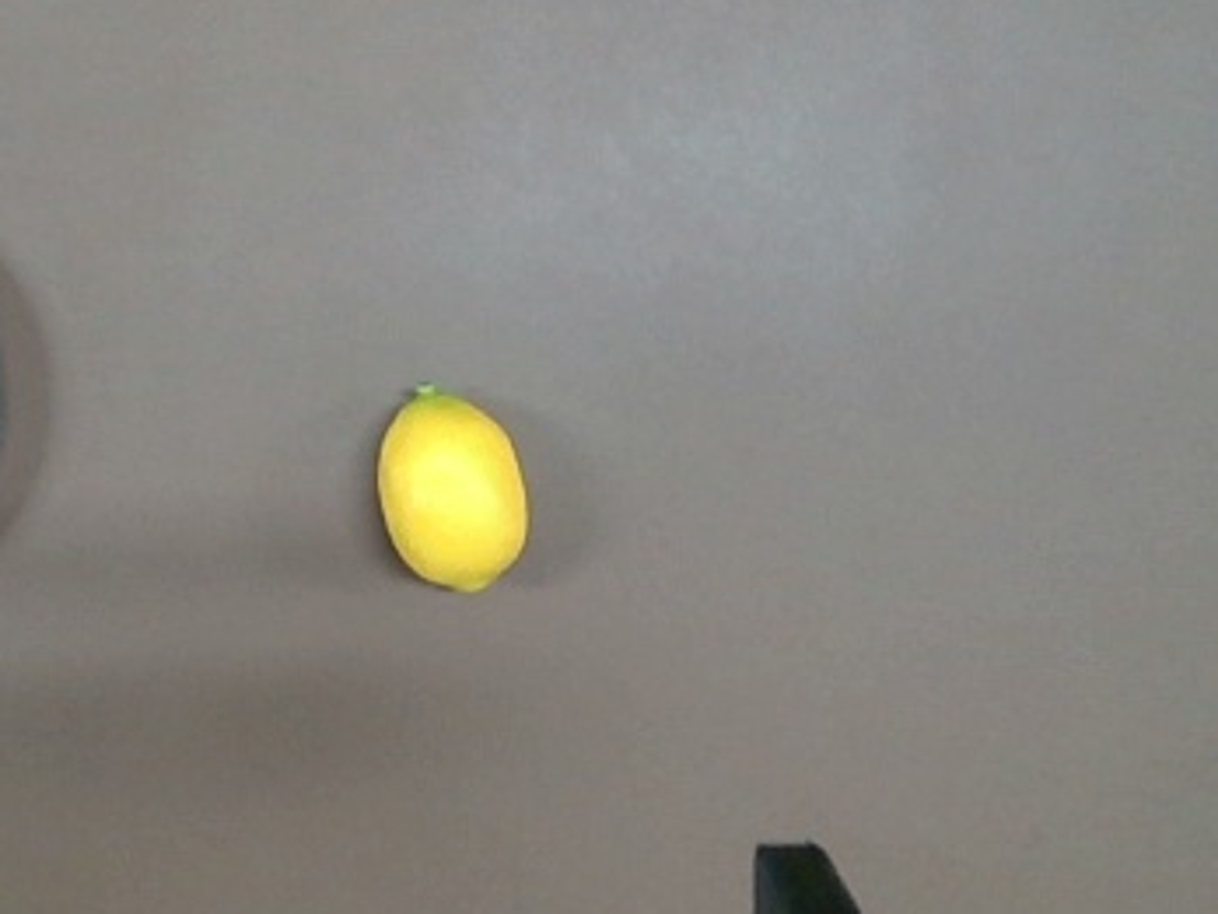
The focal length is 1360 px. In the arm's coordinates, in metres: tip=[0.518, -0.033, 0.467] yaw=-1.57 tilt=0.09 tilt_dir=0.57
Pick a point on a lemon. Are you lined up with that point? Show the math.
Lemon: pixel (453, 492)
Where the gripper would land: (464, 477)
Gap right in the picture: about -0.005 m
Gap up in the picture: about -0.006 m
Picture right, in the arm's axes = (cos(yaw), sin(yaw)) = (cos(-1.57), sin(-1.57)) = (0.001, -1.000)
Picture up, in the arm's axes = (-sin(yaw), cos(yaw)) = (1.000, 0.001)
Move = gap right * picture right + gap up * picture up = -0.005 * (0.001, -1.000) + (-0.006) * (1.000, 0.001) = (-0.006, 0.005) m
New position = tip + move = (0.518, -0.033) + (-0.006, 0.005) = (0.512, -0.028) m
Distance to move = sqrt((-0.006)^2 + 0.005^2) = 0.008 m
Lined up (within 0.02 m)? 0.008 < 0.02, so yes
